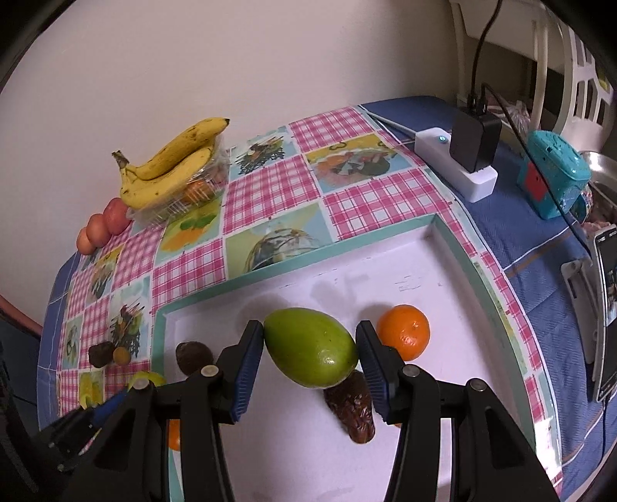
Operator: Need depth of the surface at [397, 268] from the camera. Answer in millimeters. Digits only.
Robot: 197
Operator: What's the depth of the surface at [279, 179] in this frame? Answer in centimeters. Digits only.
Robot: 30.2
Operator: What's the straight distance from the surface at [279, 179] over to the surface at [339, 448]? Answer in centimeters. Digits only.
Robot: 30.7
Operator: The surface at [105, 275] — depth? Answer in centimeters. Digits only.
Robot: 33.1
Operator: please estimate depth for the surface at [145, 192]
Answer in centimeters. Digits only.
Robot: 28.7
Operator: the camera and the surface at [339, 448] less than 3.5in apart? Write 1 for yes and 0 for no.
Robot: 0
